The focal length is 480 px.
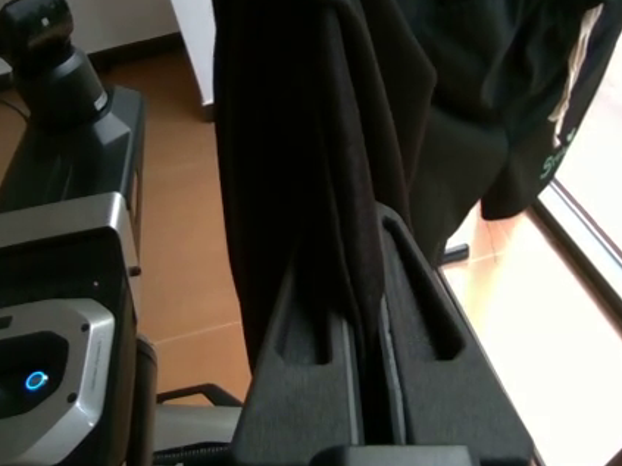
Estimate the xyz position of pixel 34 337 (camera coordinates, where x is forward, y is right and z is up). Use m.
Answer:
(0.392, -0.230, -0.087)

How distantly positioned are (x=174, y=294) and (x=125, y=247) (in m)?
1.00

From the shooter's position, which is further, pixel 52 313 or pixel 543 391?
pixel 543 391

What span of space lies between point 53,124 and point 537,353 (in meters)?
1.16

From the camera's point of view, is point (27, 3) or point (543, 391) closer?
point (27, 3)

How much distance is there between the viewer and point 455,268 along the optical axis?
4.586 ft

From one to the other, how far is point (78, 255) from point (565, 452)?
1080 mm

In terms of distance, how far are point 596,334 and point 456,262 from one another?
0.40m

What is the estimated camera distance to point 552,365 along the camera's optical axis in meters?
1.16

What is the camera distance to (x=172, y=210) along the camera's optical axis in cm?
167.8

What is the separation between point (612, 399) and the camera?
3.587 feet

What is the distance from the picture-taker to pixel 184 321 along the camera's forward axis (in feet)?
4.44

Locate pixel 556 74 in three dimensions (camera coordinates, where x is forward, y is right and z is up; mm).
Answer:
(491, 256, 166)

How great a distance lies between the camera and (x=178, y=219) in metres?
1.65

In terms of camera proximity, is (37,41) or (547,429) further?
(547,429)

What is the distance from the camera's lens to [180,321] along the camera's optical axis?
135.4 cm

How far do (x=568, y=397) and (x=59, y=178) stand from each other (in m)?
1.15

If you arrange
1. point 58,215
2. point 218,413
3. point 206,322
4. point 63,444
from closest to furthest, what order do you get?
point 63,444 < point 58,215 < point 218,413 < point 206,322

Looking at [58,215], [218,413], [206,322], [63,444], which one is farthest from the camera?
[206,322]

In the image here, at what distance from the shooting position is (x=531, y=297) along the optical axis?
4.260 ft

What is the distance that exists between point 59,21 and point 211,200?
4.041 feet

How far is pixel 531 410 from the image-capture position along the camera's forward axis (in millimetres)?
1096

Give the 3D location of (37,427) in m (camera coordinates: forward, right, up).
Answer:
(0.336, -0.195, -0.139)
